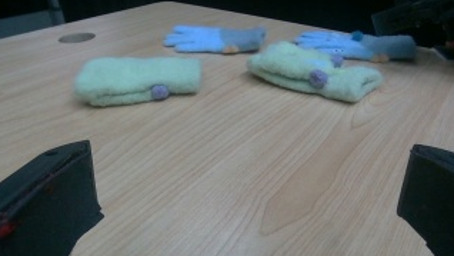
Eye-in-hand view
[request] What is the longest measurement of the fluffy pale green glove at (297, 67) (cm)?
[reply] Tip to tip, the fluffy pale green glove at (297, 67) measures about 11.2 cm.
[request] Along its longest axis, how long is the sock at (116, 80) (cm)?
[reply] The maximum extent of the sock at (116, 80) is roughly 10.5 cm.
